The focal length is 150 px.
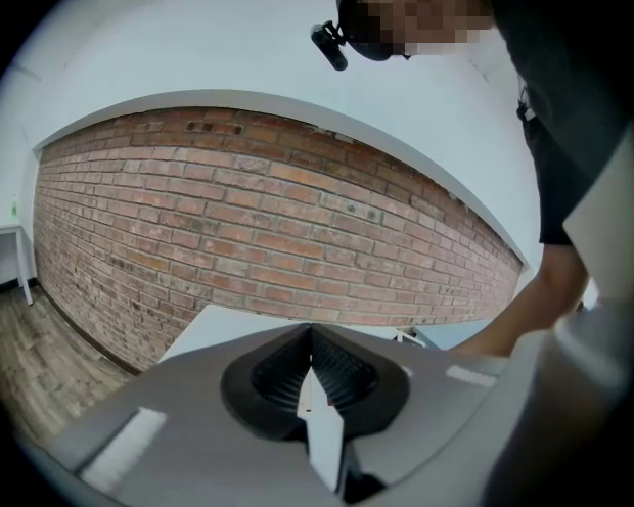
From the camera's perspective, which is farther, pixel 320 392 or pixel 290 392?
pixel 320 392

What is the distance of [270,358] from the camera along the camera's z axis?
6.2 cm

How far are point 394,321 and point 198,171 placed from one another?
983 millimetres

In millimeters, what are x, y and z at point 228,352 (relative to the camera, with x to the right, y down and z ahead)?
(-40, 45, 57)

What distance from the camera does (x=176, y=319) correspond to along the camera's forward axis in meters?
0.460

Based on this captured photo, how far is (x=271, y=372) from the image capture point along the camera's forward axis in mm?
61

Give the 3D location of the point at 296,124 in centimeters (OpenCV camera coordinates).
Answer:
(-6.8, -43.5, 42.3)

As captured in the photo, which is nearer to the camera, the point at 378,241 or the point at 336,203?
the point at 336,203

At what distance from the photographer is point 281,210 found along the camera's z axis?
47.1cm

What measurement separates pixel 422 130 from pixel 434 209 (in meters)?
0.345

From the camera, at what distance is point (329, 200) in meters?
0.494

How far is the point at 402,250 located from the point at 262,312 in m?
0.590

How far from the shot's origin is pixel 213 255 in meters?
0.455

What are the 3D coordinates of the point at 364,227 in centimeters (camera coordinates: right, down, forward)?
(17.0, -9.3, 53.3)

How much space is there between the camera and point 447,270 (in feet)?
2.181

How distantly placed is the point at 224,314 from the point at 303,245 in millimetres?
355

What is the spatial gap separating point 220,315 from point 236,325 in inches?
2.88

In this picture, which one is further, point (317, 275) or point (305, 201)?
point (317, 275)

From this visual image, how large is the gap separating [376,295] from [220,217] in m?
0.643

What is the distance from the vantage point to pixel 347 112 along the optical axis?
321mm

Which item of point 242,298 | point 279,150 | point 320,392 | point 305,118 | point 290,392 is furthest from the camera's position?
point 242,298

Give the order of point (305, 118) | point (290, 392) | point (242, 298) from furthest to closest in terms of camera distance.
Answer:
point (242, 298), point (305, 118), point (290, 392)

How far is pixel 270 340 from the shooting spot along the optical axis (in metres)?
0.074
